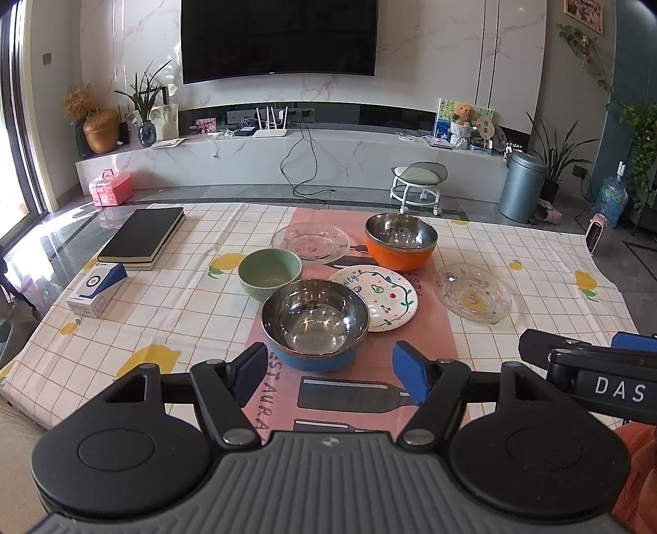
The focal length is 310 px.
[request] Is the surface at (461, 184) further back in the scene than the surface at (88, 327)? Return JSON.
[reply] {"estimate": true}
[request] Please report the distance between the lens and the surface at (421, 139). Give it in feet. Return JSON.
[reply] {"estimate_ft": 5.7}
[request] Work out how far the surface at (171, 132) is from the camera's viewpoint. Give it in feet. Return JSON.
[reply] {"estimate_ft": 5.7}
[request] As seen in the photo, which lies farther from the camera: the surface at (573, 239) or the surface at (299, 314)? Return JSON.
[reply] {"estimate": "surface at (573, 239)"}
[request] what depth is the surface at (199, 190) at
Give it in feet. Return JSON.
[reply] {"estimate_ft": 5.8}
